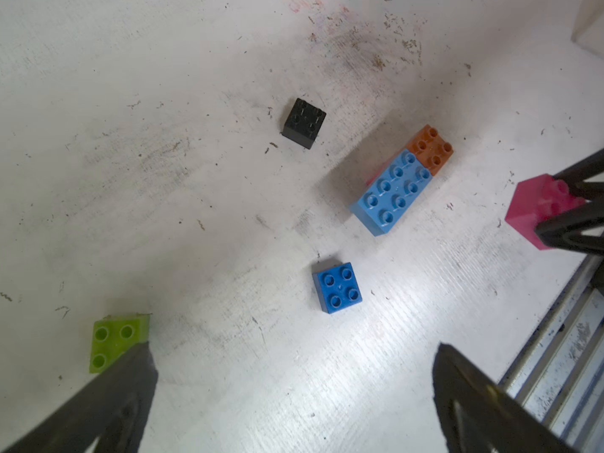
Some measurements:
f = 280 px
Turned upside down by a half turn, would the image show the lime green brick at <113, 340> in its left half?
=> no
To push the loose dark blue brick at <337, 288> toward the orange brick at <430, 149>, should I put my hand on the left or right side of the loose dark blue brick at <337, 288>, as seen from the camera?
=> left
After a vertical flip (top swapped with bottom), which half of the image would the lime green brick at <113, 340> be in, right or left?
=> left
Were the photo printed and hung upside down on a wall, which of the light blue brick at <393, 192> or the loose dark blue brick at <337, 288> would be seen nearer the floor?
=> the light blue brick
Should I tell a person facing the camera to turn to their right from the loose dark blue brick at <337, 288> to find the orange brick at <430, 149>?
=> no
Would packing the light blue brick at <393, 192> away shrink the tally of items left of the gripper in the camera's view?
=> no
